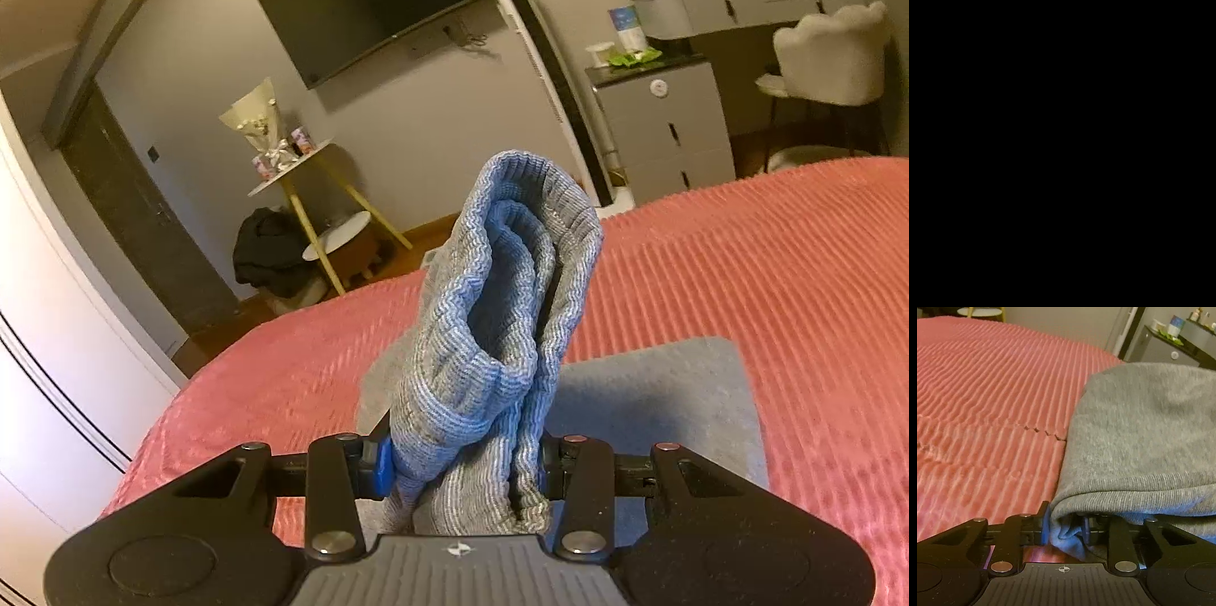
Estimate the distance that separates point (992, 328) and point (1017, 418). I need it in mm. About 392 mm
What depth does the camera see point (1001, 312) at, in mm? About 1433 mm
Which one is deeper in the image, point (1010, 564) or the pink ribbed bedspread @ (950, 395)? The pink ribbed bedspread @ (950, 395)
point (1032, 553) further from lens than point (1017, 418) No
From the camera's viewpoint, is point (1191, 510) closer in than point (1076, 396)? Yes
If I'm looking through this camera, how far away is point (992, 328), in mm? About 478 mm
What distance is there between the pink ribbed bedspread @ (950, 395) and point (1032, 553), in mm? About 241 mm
